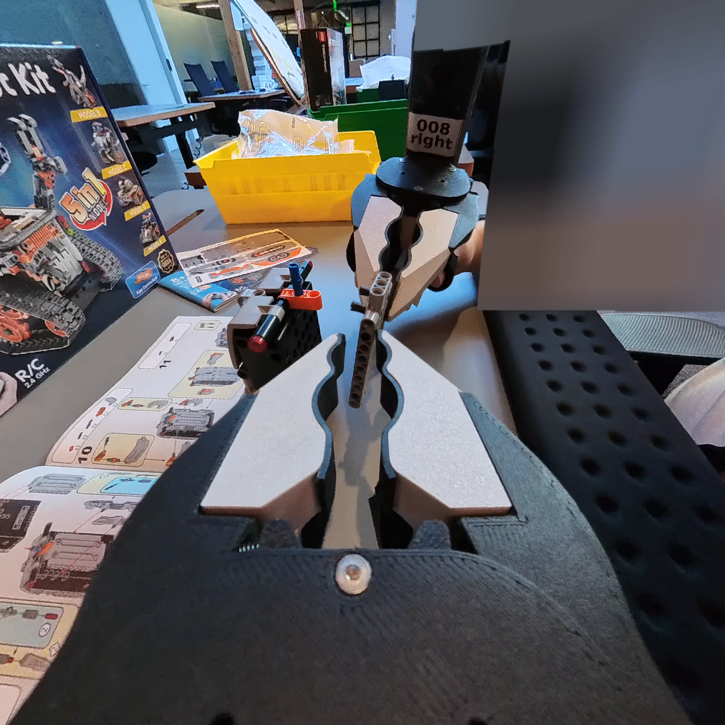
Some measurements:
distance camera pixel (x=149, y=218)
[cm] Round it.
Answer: 38
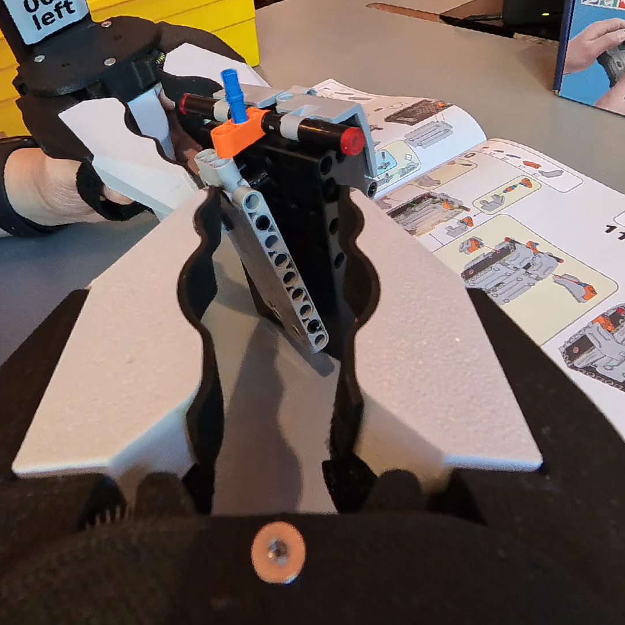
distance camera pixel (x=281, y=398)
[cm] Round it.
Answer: 21
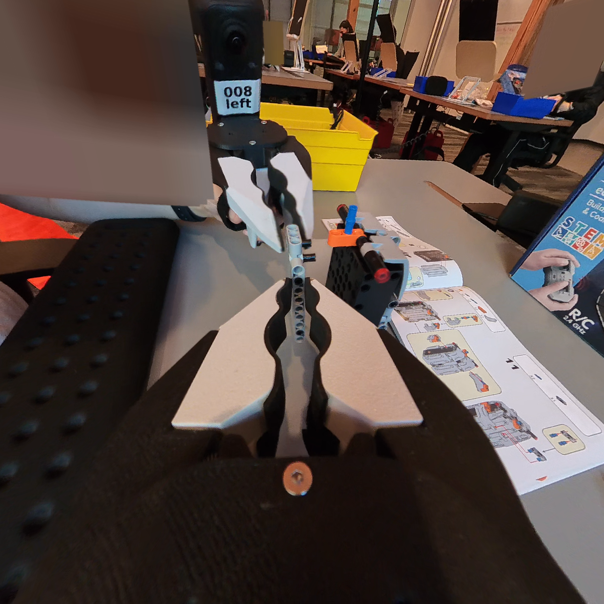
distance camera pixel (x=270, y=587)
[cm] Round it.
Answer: 4
